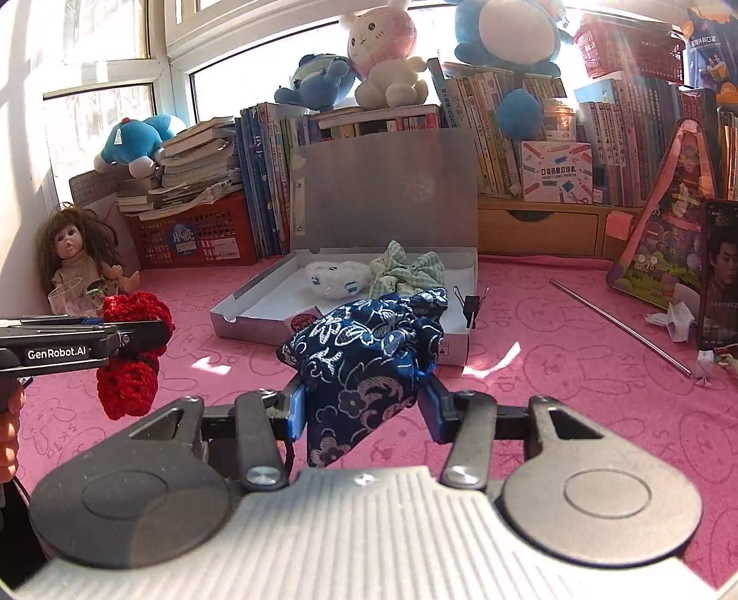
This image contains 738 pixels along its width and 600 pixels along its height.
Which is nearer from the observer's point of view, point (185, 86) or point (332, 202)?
point (332, 202)

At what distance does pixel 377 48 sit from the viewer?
511 mm

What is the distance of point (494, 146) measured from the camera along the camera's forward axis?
51.6cm

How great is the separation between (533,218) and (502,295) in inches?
6.31

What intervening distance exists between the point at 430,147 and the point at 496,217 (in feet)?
0.495

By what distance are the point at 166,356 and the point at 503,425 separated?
413 millimetres

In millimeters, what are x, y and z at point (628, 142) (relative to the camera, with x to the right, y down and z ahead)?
(422, -244, 390)

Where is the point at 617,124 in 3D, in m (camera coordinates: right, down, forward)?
(0.395, -0.267, 0.381)

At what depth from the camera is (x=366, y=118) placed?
519 mm

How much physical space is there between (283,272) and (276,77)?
0.541m

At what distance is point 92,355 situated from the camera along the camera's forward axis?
134 millimetres

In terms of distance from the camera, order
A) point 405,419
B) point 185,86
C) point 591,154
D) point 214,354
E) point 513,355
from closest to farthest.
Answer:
point 405,419
point 513,355
point 214,354
point 591,154
point 185,86

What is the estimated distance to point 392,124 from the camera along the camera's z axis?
52.2 centimetres

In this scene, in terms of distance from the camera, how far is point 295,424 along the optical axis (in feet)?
0.301

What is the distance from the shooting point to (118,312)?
188mm

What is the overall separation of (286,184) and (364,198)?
0.512 ft

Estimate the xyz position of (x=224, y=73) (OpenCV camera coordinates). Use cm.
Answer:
(-38.8, -60.5, 74.1)

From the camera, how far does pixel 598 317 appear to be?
0.338 meters

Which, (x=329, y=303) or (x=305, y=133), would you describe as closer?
(x=329, y=303)

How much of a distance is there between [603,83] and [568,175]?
0.190 m

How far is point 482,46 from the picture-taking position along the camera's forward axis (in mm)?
439

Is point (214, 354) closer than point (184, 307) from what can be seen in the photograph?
Yes

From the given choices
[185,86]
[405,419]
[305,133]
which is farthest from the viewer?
[185,86]
